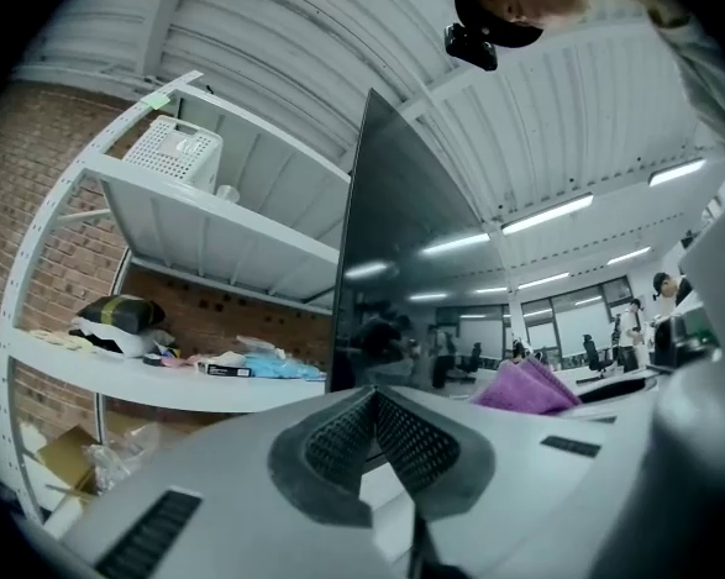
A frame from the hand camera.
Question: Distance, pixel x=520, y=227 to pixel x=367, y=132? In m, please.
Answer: 2.373

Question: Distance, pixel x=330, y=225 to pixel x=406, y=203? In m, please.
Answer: 0.878

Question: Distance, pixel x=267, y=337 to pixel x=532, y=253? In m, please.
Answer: 4.320

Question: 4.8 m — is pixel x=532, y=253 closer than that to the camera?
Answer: yes

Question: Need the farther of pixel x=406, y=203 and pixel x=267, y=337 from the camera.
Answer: pixel x=267, y=337

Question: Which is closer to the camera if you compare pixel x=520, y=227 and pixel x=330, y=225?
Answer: pixel x=330, y=225

